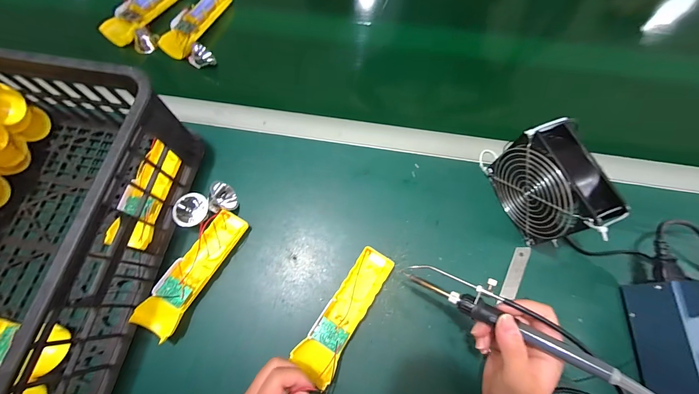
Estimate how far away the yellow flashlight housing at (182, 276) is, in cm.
37.9
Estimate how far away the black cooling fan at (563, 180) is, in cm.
36.4
